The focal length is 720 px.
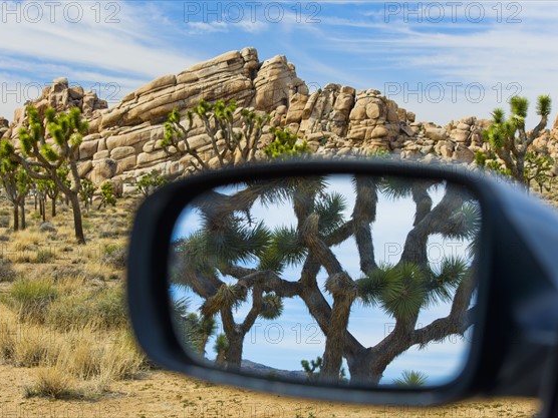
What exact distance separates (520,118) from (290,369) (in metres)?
25.6

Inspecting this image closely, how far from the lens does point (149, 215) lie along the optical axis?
93.7 inches

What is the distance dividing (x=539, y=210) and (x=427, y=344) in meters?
0.79

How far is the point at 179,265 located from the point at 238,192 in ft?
1.09

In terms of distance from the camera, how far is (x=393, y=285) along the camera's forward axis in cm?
223

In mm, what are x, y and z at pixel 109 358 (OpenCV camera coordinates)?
(-2208, 1952, 9431)

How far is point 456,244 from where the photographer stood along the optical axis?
2.10m

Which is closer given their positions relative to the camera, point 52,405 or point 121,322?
point 52,405

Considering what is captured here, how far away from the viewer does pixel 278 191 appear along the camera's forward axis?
2520 mm

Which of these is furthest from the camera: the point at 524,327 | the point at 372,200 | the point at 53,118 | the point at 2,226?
the point at 2,226

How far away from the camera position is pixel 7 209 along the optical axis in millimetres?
57654

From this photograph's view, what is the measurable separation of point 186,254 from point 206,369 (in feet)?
2.08

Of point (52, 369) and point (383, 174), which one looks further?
point (52, 369)

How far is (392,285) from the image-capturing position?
7.32 feet

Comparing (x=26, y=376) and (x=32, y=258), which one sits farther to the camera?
(x=32, y=258)

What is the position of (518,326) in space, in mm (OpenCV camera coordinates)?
(375, 184, 1129)

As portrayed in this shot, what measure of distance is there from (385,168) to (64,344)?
900 cm

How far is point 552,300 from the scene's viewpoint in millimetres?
1080

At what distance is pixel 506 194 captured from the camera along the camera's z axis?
4.51ft

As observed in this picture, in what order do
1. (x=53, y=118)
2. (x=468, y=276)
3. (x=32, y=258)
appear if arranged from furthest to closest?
(x=53, y=118)
(x=32, y=258)
(x=468, y=276)

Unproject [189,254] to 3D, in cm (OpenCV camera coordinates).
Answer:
(-34, 17, 269)

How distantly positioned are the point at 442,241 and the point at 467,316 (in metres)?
0.43

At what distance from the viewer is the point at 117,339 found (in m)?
11.0
